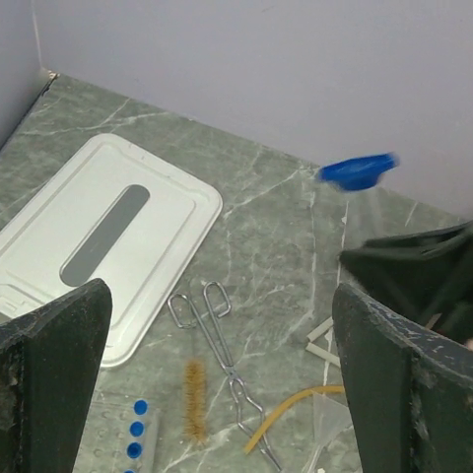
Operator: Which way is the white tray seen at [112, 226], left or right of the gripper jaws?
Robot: Left.
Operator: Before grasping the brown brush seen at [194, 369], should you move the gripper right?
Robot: Nope.
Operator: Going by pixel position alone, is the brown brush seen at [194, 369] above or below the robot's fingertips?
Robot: Below.
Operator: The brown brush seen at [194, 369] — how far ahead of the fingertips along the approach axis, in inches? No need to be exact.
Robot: 5 in.
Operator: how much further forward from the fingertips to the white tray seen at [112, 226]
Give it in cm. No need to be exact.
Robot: 28 cm.
